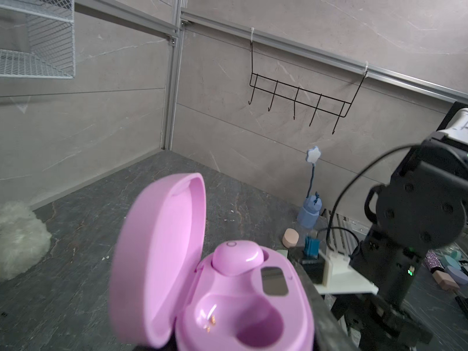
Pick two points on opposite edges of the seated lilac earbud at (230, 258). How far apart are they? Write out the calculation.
Real size ≈ 2.1 cm
Edges: (211, 262), (263, 252)
Apparent size = √((263 − 211)² + (262 − 252)²) = 53 px
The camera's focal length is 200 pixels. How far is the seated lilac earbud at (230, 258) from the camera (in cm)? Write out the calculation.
Depth = focal length × real size ÷ apparent size = 200 × 2.1 ÷ 53 = 7.9 cm
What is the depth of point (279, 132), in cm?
74.3
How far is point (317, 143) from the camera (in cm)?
71.7
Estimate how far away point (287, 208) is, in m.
0.724
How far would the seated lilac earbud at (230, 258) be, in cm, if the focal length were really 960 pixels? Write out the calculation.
Depth = focal length × real size ÷ apparent size = 960 × 2.1 ÷ 53 = 38.0 cm
